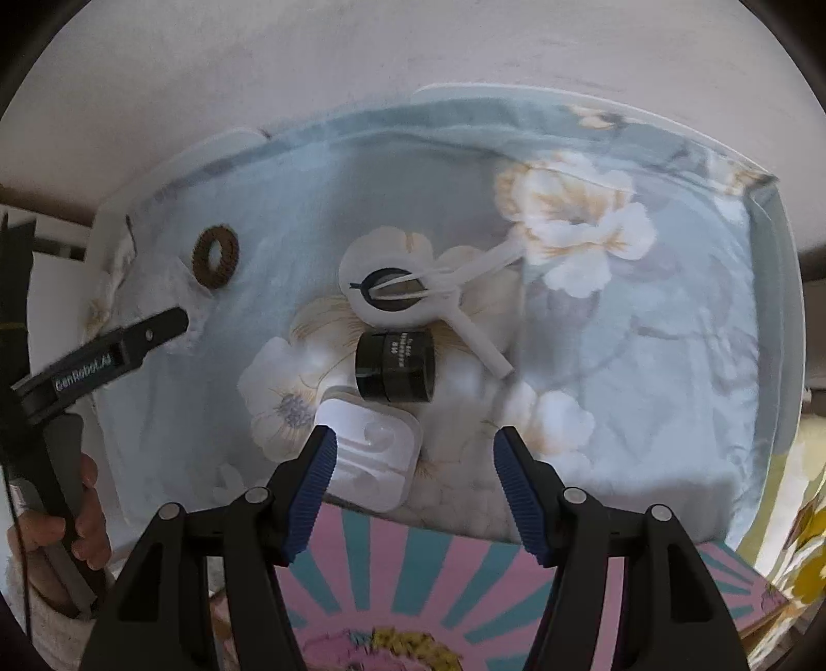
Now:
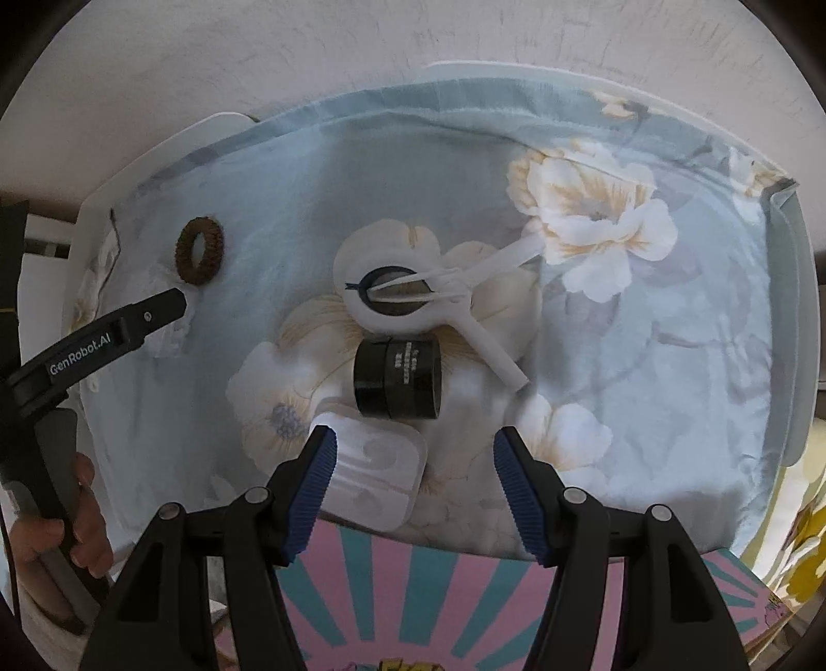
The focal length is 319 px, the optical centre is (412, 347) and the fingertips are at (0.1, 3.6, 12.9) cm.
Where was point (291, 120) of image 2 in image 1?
[299, 136]
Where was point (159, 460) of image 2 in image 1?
[170, 453]
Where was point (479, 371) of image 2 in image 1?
[469, 360]
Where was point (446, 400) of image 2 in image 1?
[438, 386]
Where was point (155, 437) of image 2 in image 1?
[167, 430]
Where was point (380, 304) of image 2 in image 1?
[380, 301]
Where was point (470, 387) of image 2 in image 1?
[460, 375]
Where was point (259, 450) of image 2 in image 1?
[267, 438]
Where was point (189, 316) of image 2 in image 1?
[203, 319]
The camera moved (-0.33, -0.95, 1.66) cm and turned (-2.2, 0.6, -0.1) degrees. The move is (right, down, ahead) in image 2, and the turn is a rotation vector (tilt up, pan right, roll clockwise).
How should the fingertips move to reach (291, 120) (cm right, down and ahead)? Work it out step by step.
Match in image 1: (299, 136)
Lens distortion: too large to triangulate
Depth by eye ≈ 15.0 cm
Right of the camera ≈ -7.5 cm
Down from the camera ≈ -14.2 cm
From the fingertips = (right, down, depth) - fingertips = (-7.5, -14.2, 15.0) - (0.1, 3.6, 12.9) = (-7.6, -17.8, 2.1) cm
Between the fingers? no
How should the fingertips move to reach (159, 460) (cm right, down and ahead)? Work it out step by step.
Match in image 1: (170, 453)
Lens distortion: too large to triangulate
Depth by eye ≈ 16.9 cm
Right of the camera ≈ -18.7 cm
Down from the camera ≈ 8.3 cm
From the fingertips = (right, down, depth) - fingertips = (-18.7, 8.3, 16.9) - (0.1, 3.6, 12.9) = (-18.8, 4.7, 4.0) cm
Between the fingers? no
